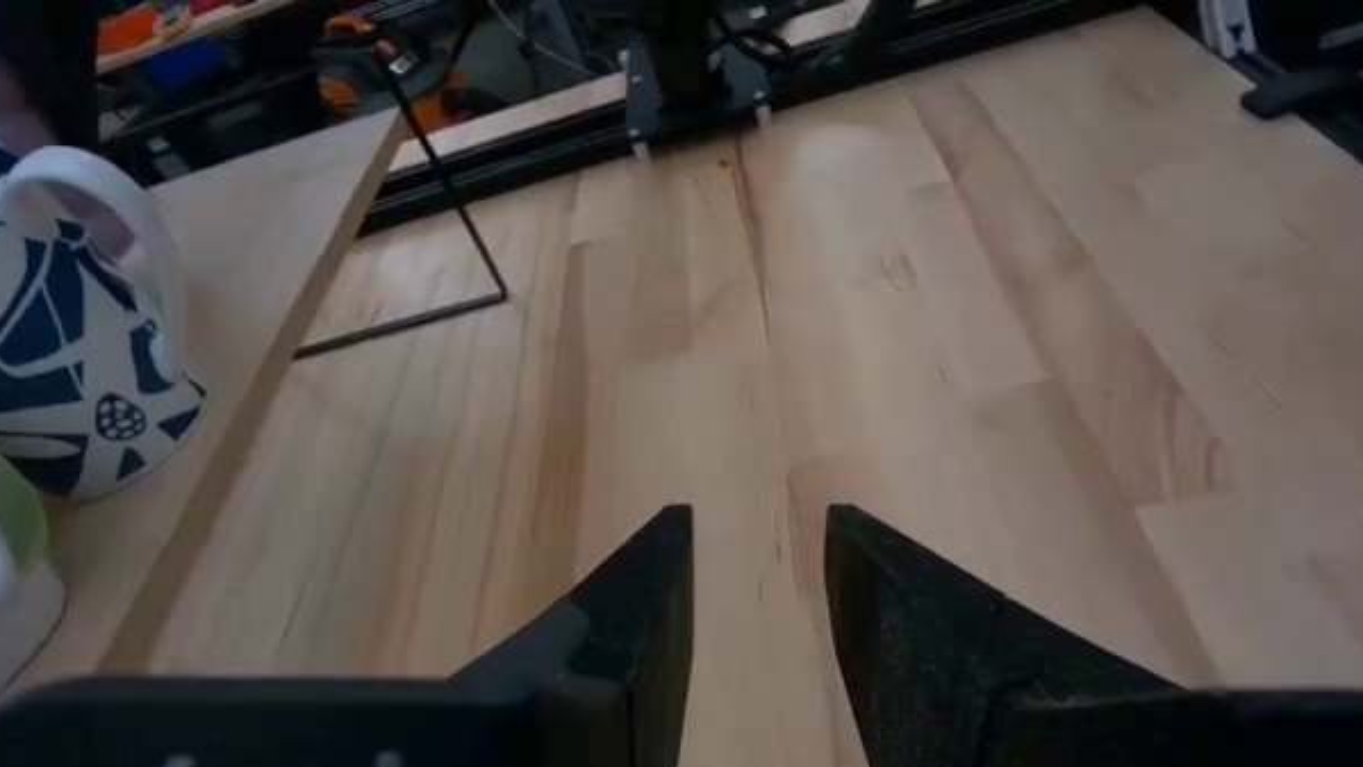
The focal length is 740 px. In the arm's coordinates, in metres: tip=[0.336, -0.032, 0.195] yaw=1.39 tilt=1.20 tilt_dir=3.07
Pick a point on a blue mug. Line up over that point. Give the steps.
Blue mug: at (89, 399)
Spot straight below the gripper: below the image
Error right in the image ≈ -0.219 m
Error up in the image ≈ 0.108 m
Image right, in the arm's axes = (cos(yaw), sin(yaw)) = (cos(1.39), sin(1.39)) = (0.180, 0.984)
Image up, in the arm's axes = (-sin(yaw), cos(yaw)) = (-0.984, 0.180)
Move = error right × image right + error up × image up = -0.219 × (0.180, 0.984) + 0.108 × (-0.984, 0.180) = (-0.146, -0.196) m
Target = tip + move = (0.336, -0.032) + (-0.146, -0.196) = (0.190, -0.228) m
Length of the move = √((-0.146)² + (-0.196)²) = 0.244 m
Lined up to begin with (within 0.02 m)? 0.244 ≥ 0.02, so no
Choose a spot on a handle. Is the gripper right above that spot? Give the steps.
Handle: at (64, 167)
Spot straight below the gripper: below the image
Error right in the image ≈ -0.187 m
Error up in the image ≈ 0.134 m
Image right, in the arm's axes = (cos(yaw), sin(yaw)) = (cos(1.39), sin(1.39)) = (0.180, 0.984)
Image up, in the arm's axes = (-sin(yaw), cos(yaw)) = (-0.984, 0.180)
Move = error right × image right + error up × image up = -0.187 × (0.180, 0.984) + 0.134 × (-0.984, 0.180) = (-0.166, -0.160) m
Target = tip + move = (0.336, -0.032) + (-0.166, -0.160) = (0.170, -0.192) m
Length of the move = √((-0.166)² + (-0.160)²) = 0.231 m
Lined up (within 0.02 m)? 0.231 ≥ 0.02, so no
